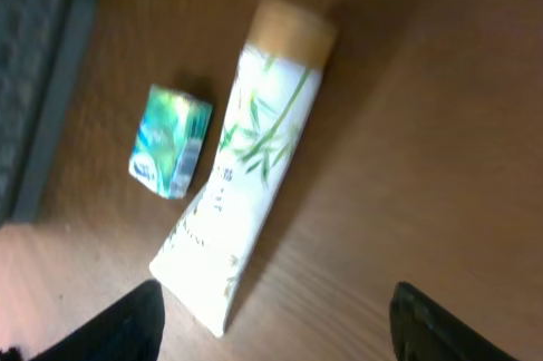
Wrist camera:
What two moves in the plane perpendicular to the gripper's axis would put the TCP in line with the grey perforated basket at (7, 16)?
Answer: 28 centimeters to the left and 6 centimeters up.
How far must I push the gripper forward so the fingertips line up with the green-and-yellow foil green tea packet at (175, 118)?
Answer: 19 centimeters.
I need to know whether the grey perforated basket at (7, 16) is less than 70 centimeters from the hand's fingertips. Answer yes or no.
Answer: Yes.
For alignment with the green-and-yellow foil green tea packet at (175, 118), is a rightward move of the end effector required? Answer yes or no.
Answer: No.
